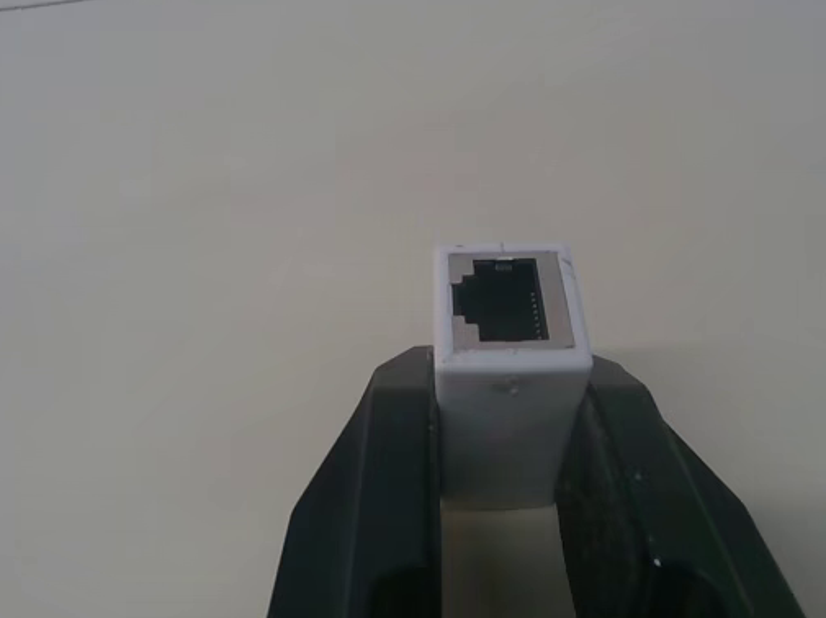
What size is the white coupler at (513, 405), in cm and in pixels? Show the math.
True size ≈ 3.6 cm
Edges: (513, 247), (513, 507)
Size in the image = 507 − 247 = 260 px
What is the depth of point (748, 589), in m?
0.058
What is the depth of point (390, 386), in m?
0.076
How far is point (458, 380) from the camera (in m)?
0.074
